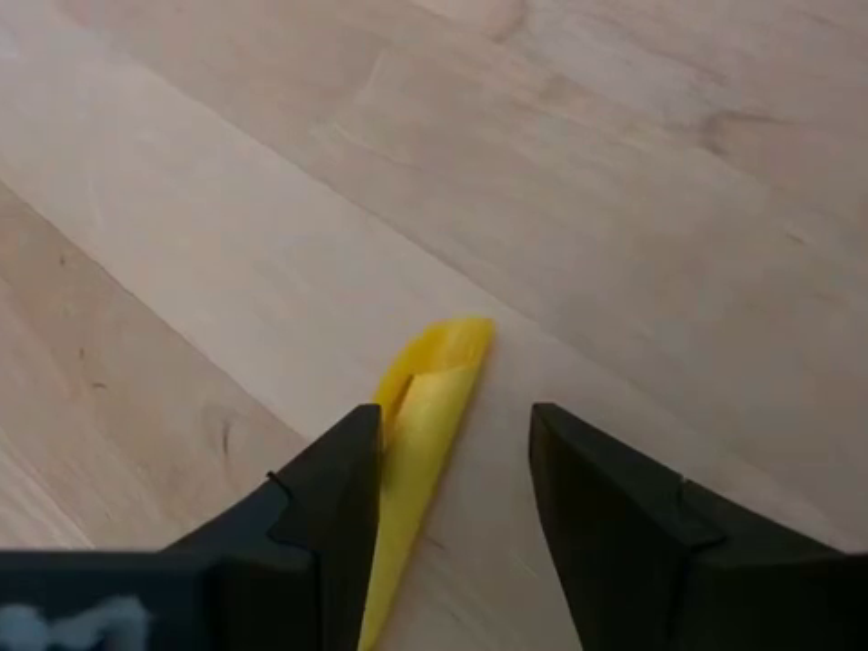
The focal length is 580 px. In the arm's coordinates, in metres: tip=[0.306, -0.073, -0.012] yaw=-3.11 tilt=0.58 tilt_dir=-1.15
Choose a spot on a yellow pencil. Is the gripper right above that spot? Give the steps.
Yellow pencil: pixel (422, 425)
Going straight down, the gripper lands at: (454, 425)
Offset right in the picture ≈ -0.005 m
Offset up in the picture ≈ 0.000 m
Picture right, in the arm's axes = (cos(yaw), sin(yaw)) = (cos(-3.11), sin(-3.11)) = (-1.000, -0.032)
Picture up, in the arm's axes = (-sin(yaw), cos(yaw)) = (0.032, -1.000)
Move = offset right × picture right + offset up × picture up = -0.005 × (-1.000, -0.032) + 0.000 × (0.032, -1.000) = (0.005, 0.000) m
Target = tip + move = (0.306, -0.073) + (0.005, 0.000) = (0.311, -0.073) m
Distance to move = √(0.005² + 0.000²) = 0.005 m
Lined up (within 0.02 m)? 0.005 < 0.02, so yes
